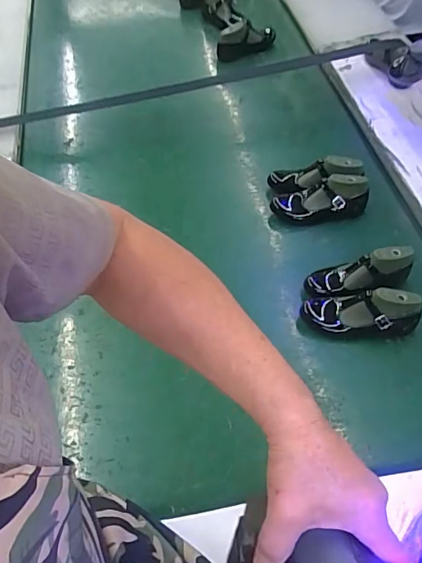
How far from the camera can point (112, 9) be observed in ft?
6.947

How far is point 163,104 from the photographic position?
1.236 meters

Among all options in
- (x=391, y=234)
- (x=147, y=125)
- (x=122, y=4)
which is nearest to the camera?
(x=391, y=234)

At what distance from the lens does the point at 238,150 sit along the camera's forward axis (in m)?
1.240

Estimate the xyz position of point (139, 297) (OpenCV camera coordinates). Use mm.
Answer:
(-59, 15, 388)

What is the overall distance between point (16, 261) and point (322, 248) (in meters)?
0.781

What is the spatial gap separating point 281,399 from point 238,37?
1.420 meters

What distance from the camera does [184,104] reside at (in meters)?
1.263

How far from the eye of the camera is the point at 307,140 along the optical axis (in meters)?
1.242

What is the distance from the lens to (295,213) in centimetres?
103.3

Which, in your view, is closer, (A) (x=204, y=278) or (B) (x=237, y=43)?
(A) (x=204, y=278)

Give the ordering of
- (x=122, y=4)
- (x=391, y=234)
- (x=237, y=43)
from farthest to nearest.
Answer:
(x=122, y=4) > (x=237, y=43) > (x=391, y=234)

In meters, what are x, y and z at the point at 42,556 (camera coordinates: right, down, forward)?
(-0.095, 0.155, 0.252)

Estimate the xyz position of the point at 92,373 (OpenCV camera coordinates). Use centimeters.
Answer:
(-21.0, 16.5, 81.6)

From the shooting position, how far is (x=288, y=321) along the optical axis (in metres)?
0.870

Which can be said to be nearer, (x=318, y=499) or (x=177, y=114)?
(x=318, y=499)

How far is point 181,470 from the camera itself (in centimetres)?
70.4

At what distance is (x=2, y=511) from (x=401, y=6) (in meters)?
2.008

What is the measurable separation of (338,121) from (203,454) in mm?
900

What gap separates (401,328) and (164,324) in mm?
568

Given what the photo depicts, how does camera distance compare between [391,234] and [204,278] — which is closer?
[204,278]

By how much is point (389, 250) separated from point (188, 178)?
1.876 feet

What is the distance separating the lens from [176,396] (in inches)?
30.71
